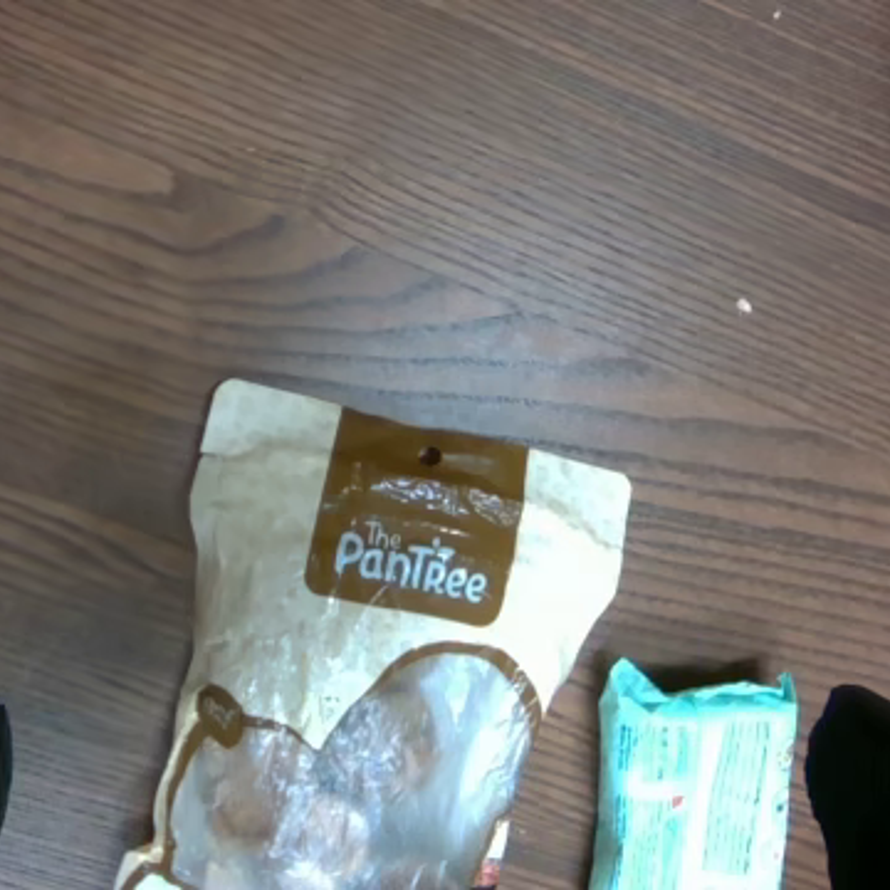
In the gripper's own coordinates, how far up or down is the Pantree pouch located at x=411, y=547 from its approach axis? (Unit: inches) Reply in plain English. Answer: Go 3.0 in down.
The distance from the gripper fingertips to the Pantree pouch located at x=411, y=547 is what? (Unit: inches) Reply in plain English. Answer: 6.9 in, roughly.
